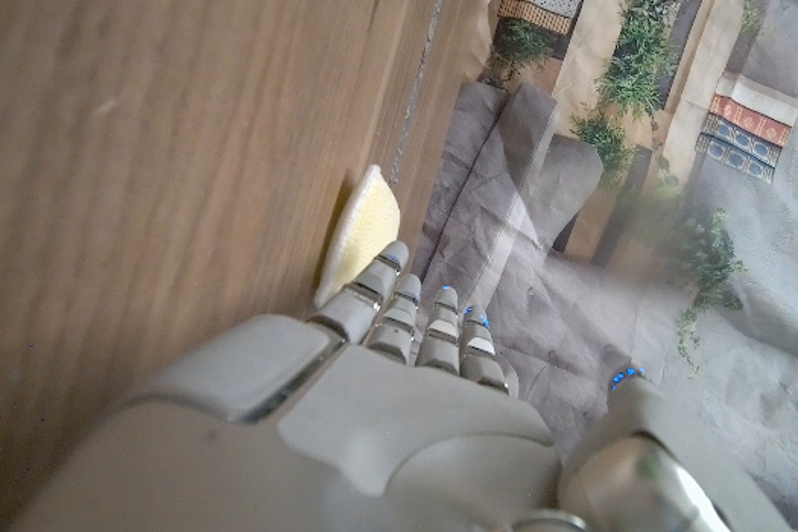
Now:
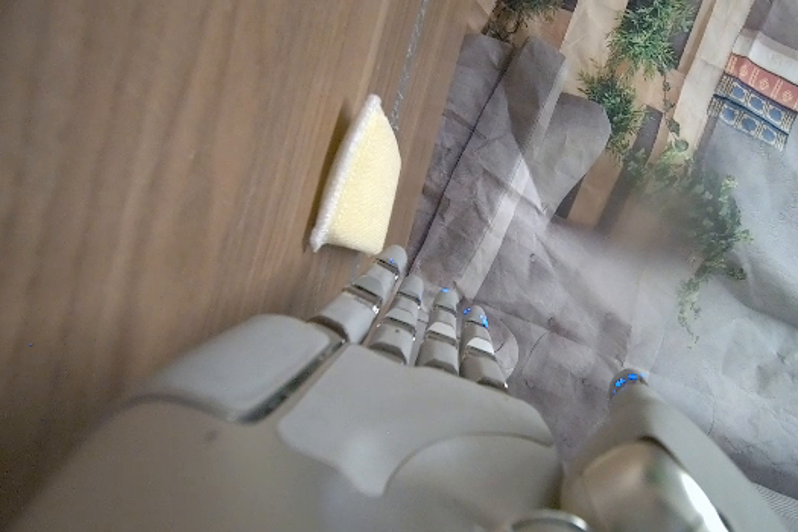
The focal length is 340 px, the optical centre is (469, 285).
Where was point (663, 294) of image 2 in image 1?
[662, 324]
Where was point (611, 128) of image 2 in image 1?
[603, 166]
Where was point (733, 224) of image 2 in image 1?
[726, 255]
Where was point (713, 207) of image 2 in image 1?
[706, 239]
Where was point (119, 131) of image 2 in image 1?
[150, 248]
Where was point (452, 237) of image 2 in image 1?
[451, 273]
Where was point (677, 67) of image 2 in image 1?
[664, 108]
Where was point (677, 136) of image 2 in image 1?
[667, 172]
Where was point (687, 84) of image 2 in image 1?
[675, 123]
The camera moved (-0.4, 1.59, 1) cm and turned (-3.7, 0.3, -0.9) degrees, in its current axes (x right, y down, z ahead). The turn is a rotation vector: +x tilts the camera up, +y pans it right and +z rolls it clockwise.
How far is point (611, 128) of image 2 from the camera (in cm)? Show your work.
Same point in image 1: (603, 166)
Lens distortion: small, but non-square pixels can throw off triangulation
Depth ≈ 52.4 cm
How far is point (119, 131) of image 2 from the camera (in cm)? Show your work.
Same point in image 1: (150, 248)
Lens distortion: small, but non-square pixels can throw off triangulation
Depth ≈ 7.5 cm
